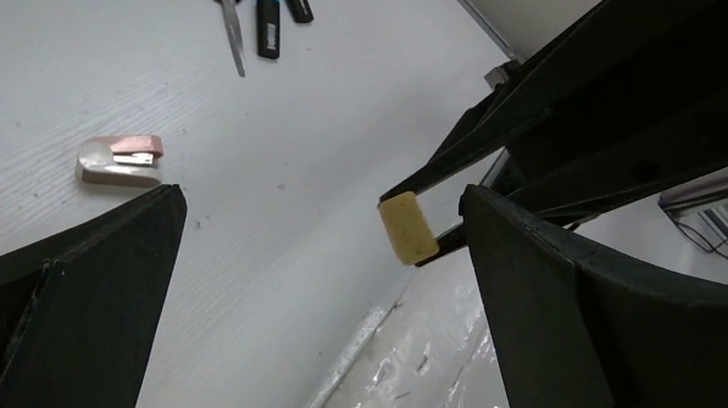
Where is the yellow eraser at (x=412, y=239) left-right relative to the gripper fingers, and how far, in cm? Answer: 2.9 cm to the right
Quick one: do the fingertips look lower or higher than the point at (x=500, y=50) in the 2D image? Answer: lower
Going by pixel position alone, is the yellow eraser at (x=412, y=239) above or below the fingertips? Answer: below
